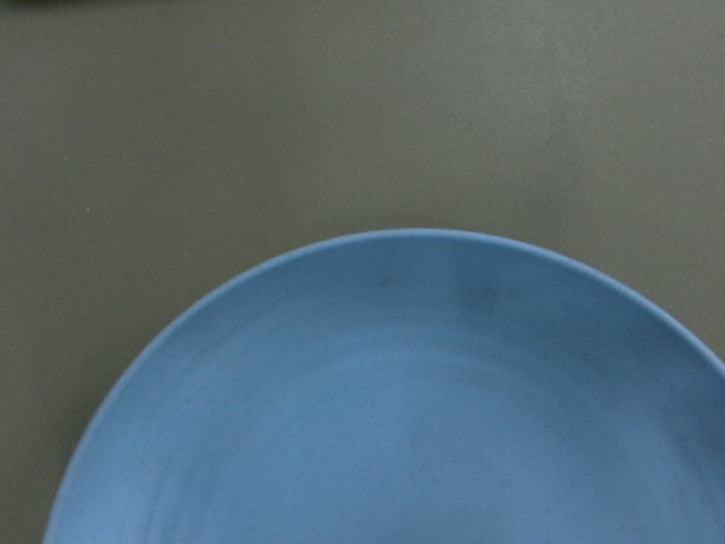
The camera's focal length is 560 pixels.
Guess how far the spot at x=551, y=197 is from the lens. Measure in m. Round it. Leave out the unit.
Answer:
0.20
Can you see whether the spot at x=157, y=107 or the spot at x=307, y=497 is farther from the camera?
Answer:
spot at x=157, y=107
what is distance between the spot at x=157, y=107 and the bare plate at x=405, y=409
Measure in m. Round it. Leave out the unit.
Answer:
0.15
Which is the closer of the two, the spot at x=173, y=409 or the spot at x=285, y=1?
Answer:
spot at x=173, y=409
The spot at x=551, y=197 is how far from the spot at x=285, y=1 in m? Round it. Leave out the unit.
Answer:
0.13
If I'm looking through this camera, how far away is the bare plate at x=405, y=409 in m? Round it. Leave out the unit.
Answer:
0.19
